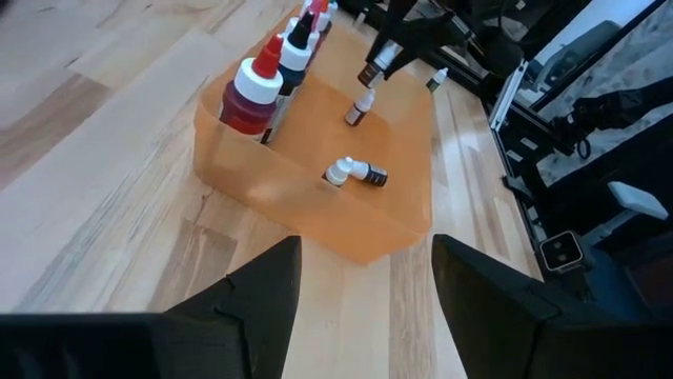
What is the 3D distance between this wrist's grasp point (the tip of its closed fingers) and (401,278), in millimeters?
206

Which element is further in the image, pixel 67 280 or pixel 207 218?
pixel 207 218

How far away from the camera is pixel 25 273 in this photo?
0.172m

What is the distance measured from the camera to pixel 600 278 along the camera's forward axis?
3.924 feet

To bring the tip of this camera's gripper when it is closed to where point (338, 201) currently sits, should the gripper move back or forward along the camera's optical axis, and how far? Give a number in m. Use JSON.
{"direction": "forward", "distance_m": 0.127}

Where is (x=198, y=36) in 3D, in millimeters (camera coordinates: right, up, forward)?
(-152, 169, 365)

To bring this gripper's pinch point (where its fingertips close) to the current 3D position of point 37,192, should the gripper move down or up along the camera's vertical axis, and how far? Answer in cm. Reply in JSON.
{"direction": "up", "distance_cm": 1.9}

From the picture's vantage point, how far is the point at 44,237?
0.608 ft

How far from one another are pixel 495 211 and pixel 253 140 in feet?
1.229

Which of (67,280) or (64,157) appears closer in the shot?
(67,280)

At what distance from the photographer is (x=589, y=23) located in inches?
116.55

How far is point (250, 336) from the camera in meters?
0.063

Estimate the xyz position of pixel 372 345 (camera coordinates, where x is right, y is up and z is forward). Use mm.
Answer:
(25, -112, 249)

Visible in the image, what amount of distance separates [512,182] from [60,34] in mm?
581

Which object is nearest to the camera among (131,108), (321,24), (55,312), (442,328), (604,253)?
(55,312)

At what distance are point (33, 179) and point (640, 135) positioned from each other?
2825 mm

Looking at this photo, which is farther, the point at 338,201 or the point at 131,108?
the point at 131,108

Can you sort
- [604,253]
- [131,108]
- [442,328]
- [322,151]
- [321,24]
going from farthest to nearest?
[604,253] → [322,151] → [321,24] → [442,328] → [131,108]

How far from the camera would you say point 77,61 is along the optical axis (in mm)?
265

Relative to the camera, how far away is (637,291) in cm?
131.3

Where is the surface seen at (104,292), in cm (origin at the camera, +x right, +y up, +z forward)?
(-12.8, -5.4, 18.4)

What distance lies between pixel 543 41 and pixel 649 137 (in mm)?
2014

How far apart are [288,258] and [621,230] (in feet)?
5.834

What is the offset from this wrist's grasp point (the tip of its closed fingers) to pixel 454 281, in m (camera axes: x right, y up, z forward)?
(0.020, -0.004, -0.022)

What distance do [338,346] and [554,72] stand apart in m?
3.803

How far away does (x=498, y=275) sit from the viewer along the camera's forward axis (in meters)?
0.075

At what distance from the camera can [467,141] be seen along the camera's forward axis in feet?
1.855
